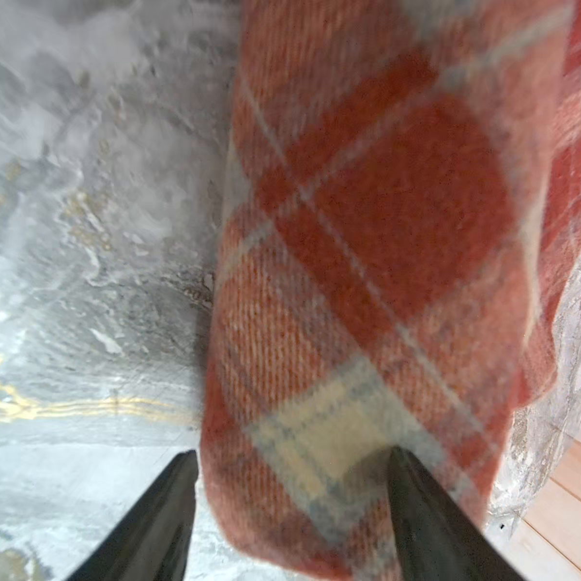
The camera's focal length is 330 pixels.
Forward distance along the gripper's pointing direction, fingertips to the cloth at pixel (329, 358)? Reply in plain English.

0.9 cm or so.

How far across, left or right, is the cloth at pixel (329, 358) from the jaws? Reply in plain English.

0.7 cm to the right to line up with the cloth at pixel (329, 358).

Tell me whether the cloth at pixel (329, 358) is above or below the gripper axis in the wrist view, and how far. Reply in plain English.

That's 3.2 cm up, gripper frame.

